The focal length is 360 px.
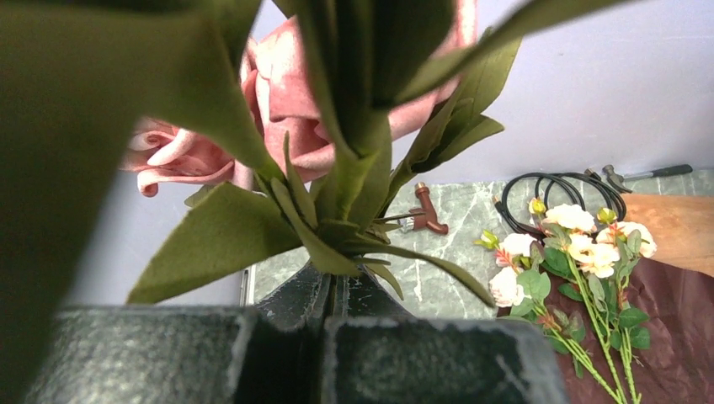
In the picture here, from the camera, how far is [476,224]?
0.665m

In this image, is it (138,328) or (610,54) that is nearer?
(138,328)

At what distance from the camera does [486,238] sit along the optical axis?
62.0 centimetres

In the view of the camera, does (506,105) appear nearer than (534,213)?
Yes

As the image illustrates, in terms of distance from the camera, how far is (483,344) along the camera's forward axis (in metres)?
0.032

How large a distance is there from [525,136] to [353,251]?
0.580 meters

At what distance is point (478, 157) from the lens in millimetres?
654

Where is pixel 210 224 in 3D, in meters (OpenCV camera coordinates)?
(-0.041, 0.006, 0.103)

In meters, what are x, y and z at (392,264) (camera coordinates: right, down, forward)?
(0.064, 0.105, 0.632)

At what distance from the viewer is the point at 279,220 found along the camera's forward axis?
0.121 meters

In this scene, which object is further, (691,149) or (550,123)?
(691,149)

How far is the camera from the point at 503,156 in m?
0.655

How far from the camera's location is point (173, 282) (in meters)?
0.091

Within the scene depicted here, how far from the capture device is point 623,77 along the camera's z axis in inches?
19.91

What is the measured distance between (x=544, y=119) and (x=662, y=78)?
0.513ft

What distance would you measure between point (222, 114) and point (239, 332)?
0.061 metres

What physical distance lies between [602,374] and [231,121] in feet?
2.165

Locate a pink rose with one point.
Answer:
[278,85]
